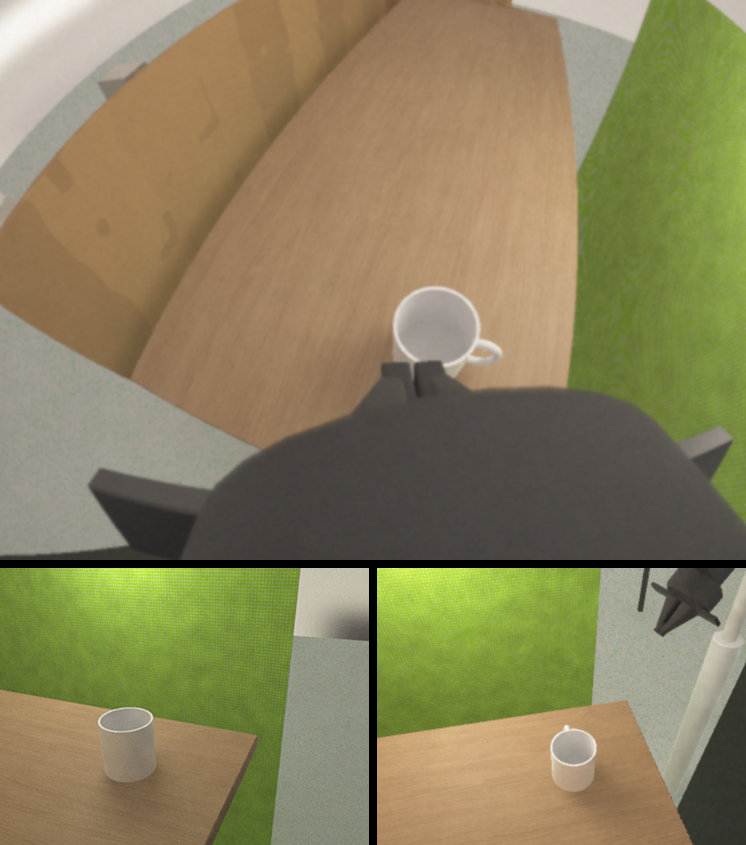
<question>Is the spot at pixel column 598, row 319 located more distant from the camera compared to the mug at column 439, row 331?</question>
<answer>yes</answer>
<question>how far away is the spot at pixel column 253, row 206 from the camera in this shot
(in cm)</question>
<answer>60.0 cm</answer>
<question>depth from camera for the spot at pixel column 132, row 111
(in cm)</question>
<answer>43.2 cm</answer>
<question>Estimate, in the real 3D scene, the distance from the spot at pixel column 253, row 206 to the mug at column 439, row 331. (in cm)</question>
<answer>36.8 cm</answer>
